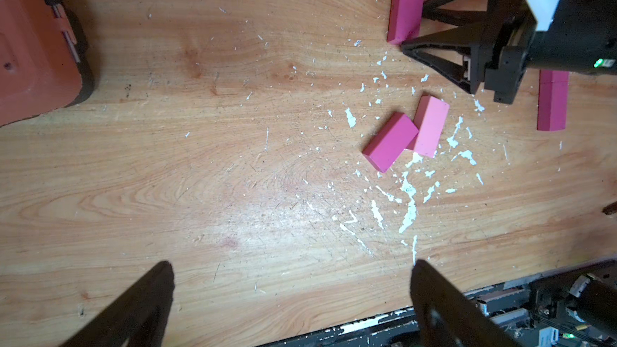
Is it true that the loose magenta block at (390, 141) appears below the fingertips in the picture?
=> No
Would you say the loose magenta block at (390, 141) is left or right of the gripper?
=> Right
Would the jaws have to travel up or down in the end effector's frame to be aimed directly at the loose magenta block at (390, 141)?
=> Down
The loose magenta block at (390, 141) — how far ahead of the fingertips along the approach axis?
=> 0.163 metres
